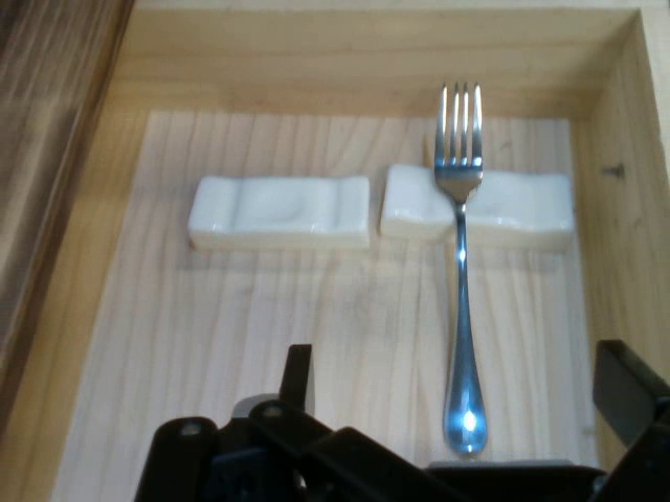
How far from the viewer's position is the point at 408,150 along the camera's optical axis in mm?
404

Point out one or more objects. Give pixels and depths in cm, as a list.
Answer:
- fork (462,260): 35.0 cm
- open wooden drawer (345,51): 36.7 cm

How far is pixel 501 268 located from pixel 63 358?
0.829ft

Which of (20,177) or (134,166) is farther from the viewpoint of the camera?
(134,166)

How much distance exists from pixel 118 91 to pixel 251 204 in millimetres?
126

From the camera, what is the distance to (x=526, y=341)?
0.343 meters

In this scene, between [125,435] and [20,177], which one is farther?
[125,435]

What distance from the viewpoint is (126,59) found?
38.6 cm

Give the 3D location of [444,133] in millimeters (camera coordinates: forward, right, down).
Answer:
(368, 63, -68)

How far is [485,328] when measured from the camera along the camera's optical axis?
0.347 metres

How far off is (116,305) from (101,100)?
0.408 feet

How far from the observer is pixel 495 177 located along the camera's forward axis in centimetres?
36.7

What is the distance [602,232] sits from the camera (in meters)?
0.347

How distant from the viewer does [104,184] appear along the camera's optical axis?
412 millimetres

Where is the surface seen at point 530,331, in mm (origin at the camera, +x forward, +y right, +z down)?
(345, 106, 44)

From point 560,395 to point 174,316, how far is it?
21.6 cm

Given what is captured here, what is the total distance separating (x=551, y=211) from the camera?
355 millimetres

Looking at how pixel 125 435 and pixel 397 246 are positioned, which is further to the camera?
pixel 397 246
